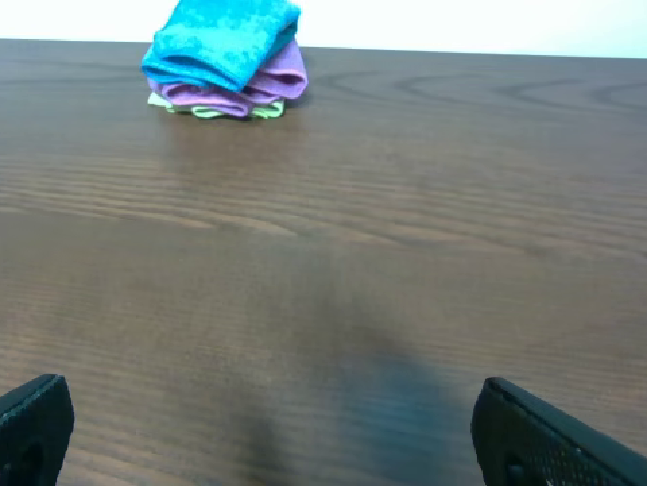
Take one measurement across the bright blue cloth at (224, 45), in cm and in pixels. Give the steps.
True size ≈ 12.3 cm
Endpoints: (151, 45), (283, 45)
Size in the image = 283 − 151 = 132 px
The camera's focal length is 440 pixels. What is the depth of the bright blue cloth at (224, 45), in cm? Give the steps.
Depth = focal length × true size / size in the image = 440 × 12.3 / 132 = 41.0 cm
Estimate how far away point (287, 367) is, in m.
0.248
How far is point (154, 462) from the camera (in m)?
0.214
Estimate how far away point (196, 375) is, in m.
0.246
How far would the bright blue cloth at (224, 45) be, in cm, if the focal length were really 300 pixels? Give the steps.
Depth = focal length × true size / size in the image = 300 × 12.3 / 132 = 28.0 cm
